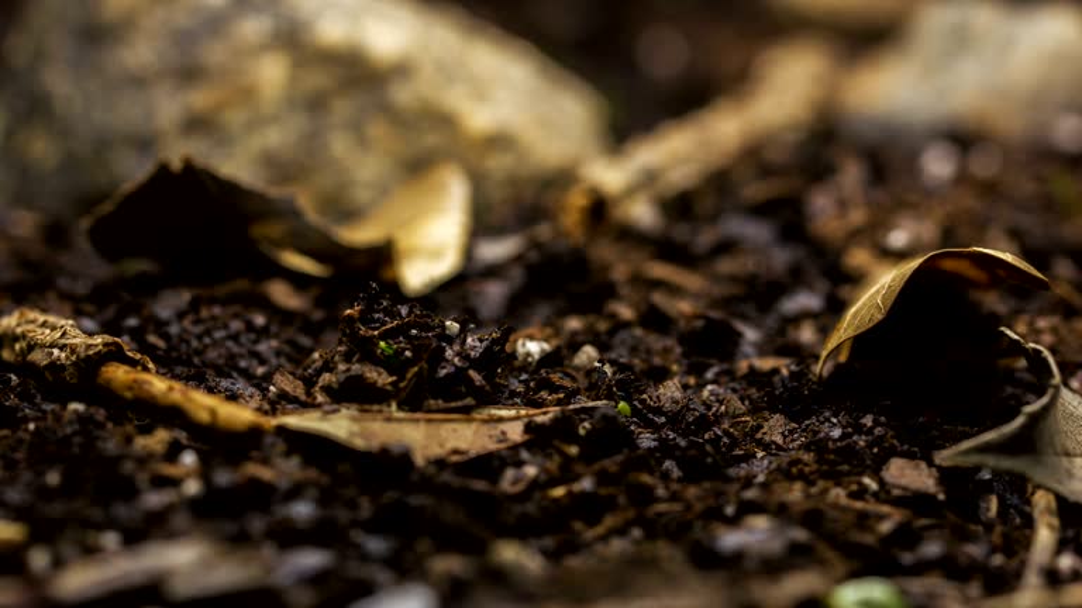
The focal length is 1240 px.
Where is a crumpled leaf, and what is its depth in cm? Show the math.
Pixel: (283, 227)
Endpoints: (86, 221), (469, 232)
Size in the image = sqrt((469 - 86)^2 + (232 - 221)^2) = 383 px
True size: about 5.4 cm
Depth = focal length * true size / size in the image = 1240 * 5.4 / 383 = 17.5 cm
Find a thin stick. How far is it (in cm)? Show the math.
Pixel: (181, 399)
Endpoints: (99, 372), (269, 427)
Size in the image = sqrt((269 - 99)^2 + (427 - 372)^2) = 179 px
True size: about 1.9 cm
Depth = focal length * true size / size in the image = 1240 * 1.9 / 179 = 13.2 cm
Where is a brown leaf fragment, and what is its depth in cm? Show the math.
Pixel: (424, 431)
Endpoints: (278, 425), (610, 406)
Size in the image = sqrt((610 - 278)^2 + (425 - 406)^2) = 333 px
True size: about 3.6 cm
Depth = focal length * true size / size in the image = 1240 * 3.6 / 333 = 13.4 cm
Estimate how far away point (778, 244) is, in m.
0.203
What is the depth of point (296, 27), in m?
0.205
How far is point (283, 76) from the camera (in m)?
0.205
